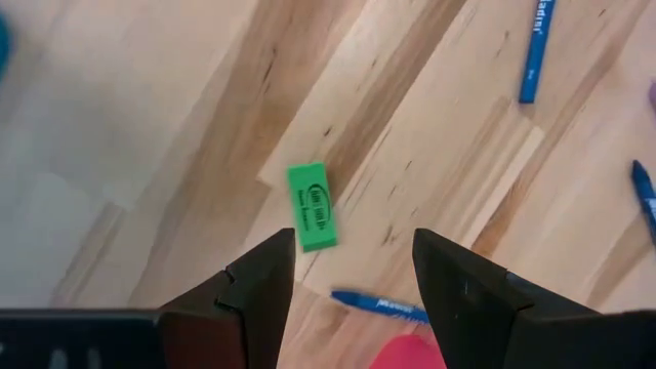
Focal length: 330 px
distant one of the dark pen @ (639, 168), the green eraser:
dark pen
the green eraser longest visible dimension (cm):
5
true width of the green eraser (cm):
2
